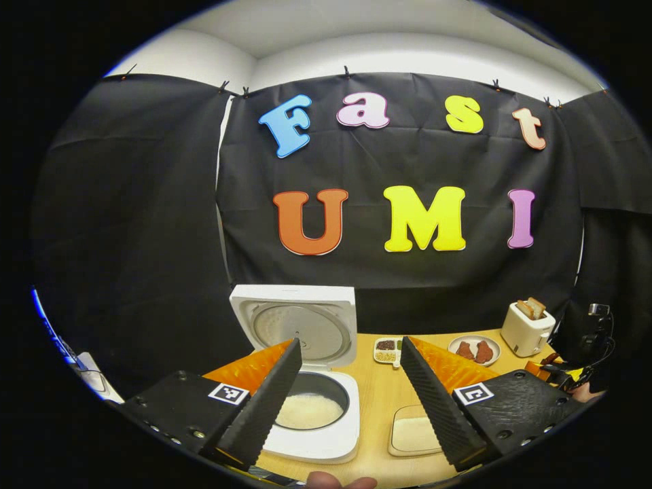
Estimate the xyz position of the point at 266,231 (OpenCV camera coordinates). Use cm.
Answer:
(-26.4, -6.6, 93.2)

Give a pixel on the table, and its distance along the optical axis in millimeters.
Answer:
(377, 401), 410 millimeters

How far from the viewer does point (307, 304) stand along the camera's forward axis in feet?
1.13

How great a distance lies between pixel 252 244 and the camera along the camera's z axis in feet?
3.10

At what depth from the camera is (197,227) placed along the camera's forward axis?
835mm

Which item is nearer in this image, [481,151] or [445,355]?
[445,355]

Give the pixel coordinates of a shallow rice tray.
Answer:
(413, 435)

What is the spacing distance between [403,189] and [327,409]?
85.9cm

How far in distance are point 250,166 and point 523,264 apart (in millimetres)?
1312

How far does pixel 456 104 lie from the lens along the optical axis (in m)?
0.63

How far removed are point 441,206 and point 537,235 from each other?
1.587 ft

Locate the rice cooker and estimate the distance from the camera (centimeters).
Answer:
[309, 380], 41.6 centimeters

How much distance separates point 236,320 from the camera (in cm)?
99.5

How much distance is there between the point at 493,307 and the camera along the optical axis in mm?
675

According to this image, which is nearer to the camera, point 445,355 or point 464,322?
point 445,355

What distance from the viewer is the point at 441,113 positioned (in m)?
0.67

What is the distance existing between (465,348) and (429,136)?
36.58 inches

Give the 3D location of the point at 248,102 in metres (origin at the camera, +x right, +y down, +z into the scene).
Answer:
(-0.449, -0.847, 0.864)

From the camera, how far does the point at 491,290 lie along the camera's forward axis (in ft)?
2.25

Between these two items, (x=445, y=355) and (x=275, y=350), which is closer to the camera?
(x=445, y=355)
